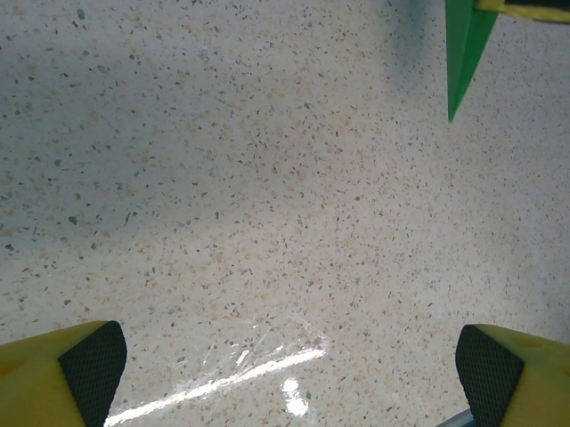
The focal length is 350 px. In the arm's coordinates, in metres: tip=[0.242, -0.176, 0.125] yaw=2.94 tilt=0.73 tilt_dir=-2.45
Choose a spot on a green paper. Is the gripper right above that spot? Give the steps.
Green paper: pixel (468, 26)
Spot straight below the gripper: (190, 287)
Gap right in the picture ≈ 0.154 m
Gap up in the picture ≈ 0.161 m
Picture right, in the arm's axes = (cos(yaw), sin(yaw)) = (cos(2.94), sin(2.94)) = (-0.980, 0.200)
Picture up, in the arm's axes = (-sin(yaw), cos(yaw)) = (-0.200, -0.980)
Move = gap right × picture right + gap up × picture up = 0.154 × (-0.980, 0.200) + 0.161 × (-0.200, -0.980) = (-0.183, -0.127) m
Target = tip + move = (0.242, -0.176) + (-0.183, -0.127) = (0.059, -0.303) m
Length of the move = √((-0.183)² + (-0.127)²) = 0.223 m
Lined up (within 0.02 m)? 0.223 ≥ 0.02, so no
